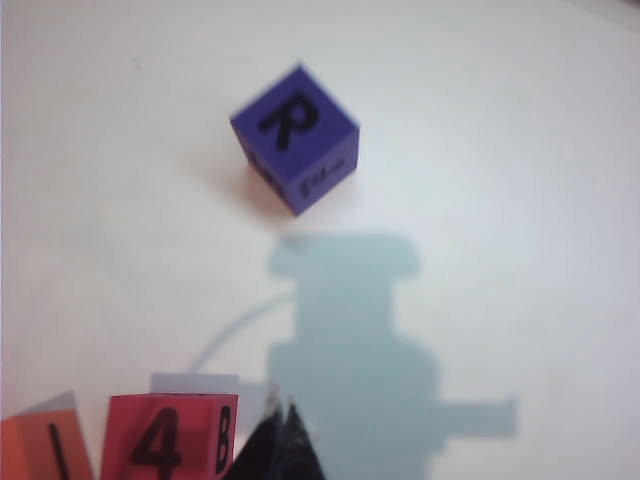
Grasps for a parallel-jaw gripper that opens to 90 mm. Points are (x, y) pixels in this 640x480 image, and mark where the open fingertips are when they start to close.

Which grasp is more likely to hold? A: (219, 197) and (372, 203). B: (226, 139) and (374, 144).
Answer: B

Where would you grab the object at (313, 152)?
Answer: [[246, 188], [353, 109]]

